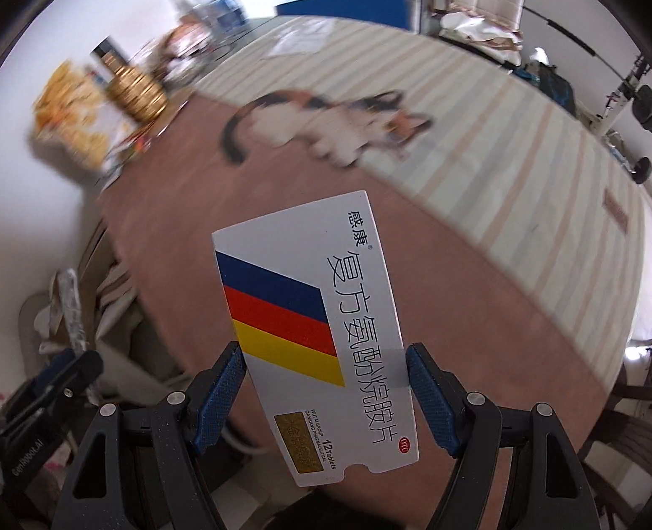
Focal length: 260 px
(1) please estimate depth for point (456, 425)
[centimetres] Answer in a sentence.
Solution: The picture puts point (456, 425) at a depth of 6.0 centimeters.
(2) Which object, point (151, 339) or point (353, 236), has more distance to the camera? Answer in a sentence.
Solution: Ranking point (151, 339) and point (353, 236) by depth, the farther comes out as point (151, 339).
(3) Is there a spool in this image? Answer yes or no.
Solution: no
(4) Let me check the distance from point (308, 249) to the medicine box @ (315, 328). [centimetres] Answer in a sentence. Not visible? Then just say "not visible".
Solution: The direct distance between point (308, 249) and the medicine box @ (315, 328) works out to 3.4 centimeters.
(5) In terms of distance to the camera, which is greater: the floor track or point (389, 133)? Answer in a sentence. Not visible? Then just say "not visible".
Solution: not visible
